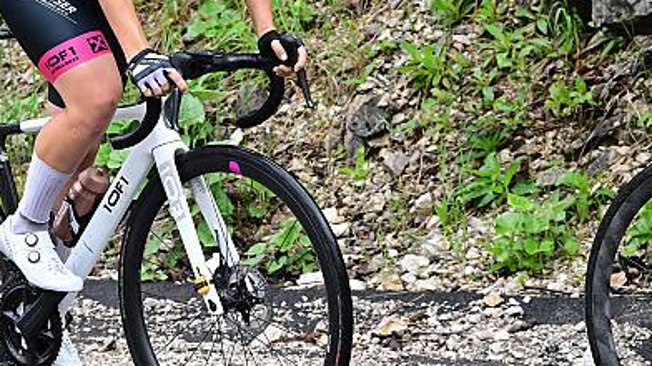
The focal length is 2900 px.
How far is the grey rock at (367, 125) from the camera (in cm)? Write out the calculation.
Opposite edges: (355, 95), (355, 154)
True size ~ 27.3 cm
Size in the image = 154 - 95 = 59 px
Depth = focal length * true size / size in the image = 2900 * 27.3 / 59 = 1341.9 cm
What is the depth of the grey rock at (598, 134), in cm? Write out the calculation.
Opposite edges: (575, 157), (618, 117)
True size ~ 25.5 cm
Size in the image = sqrt((618 - 575)**2 + (157 - 117)**2) = 59 px
Depth = focal length * true size / size in the image = 2900 * 25.5 / 59 = 1253.4 cm
